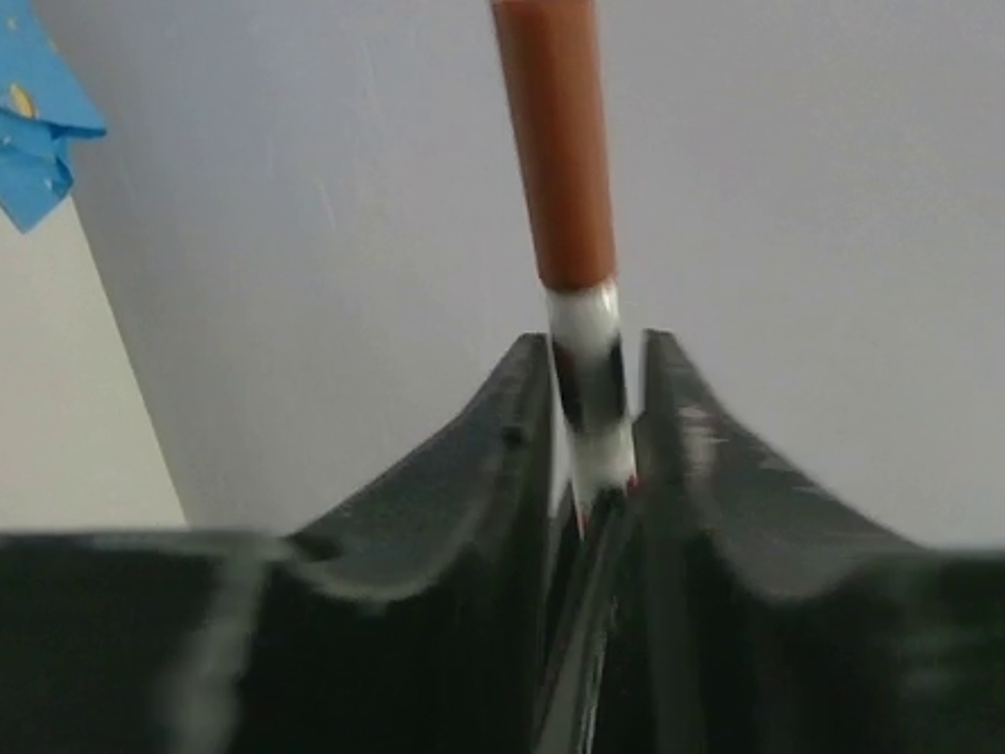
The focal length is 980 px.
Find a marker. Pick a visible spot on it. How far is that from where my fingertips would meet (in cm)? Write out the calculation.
Where the fingertips would meet: pixel (595, 358), depth ~ 14.9 cm
Marker: pixel (542, 19), depth ~ 11.0 cm
Forward = object depth - fingertip depth = 11.0 - 14.9 = -3.9 cm
Right of the fingertips ~ -0.6 cm
Down from the fingertips ~ -4.3 cm
Distance = sqrt(forward**2 + right**2 + down**2) = sqrt((-3.9)**2 + (-0.6)**2 + (-4.3)**2) = 5.8 cm
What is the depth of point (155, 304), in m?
0.79
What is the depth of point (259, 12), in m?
0.82
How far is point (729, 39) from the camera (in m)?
0.76
